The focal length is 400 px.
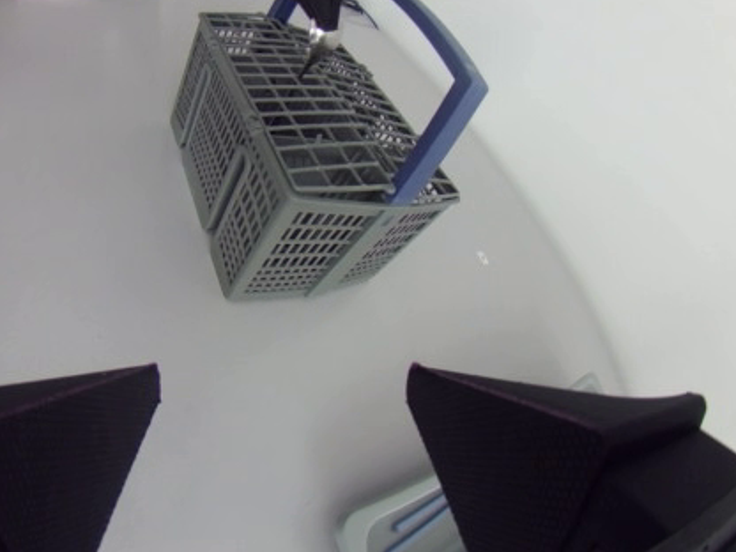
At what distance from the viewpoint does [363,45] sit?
75.6 cm

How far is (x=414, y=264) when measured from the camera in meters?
0.419

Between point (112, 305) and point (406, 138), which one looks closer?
point (112, 305)

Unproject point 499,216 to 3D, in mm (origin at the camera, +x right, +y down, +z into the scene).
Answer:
(211, -91, 610)

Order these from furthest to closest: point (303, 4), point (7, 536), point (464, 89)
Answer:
1. point (303, 4)
2. point (464, 89)
3. point (7, 536)

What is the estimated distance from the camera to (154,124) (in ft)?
1.064

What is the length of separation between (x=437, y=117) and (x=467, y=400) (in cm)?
16.2

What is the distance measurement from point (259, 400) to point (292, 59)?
0.246 metres

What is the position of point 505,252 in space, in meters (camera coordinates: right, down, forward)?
(0.199, -0.033, 0.556)

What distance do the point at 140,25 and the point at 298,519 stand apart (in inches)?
23.35

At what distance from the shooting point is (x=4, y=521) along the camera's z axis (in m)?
0.030

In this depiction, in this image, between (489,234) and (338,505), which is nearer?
(338,505)

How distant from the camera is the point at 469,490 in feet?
0.236

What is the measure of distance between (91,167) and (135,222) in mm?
70

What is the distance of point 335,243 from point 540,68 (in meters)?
0.655

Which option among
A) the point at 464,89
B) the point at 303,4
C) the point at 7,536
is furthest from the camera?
the point at 303,4

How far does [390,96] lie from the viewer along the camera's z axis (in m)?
0.647

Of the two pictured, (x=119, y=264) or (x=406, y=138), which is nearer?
(x=119, y=264)

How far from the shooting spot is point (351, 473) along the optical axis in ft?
0.843

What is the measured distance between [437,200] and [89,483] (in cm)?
25.4

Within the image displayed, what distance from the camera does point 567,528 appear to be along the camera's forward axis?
4.6 centimetres

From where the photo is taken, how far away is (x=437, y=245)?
1.519 feet

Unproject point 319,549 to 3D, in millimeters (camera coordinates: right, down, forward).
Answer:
(-22, 176, 215)
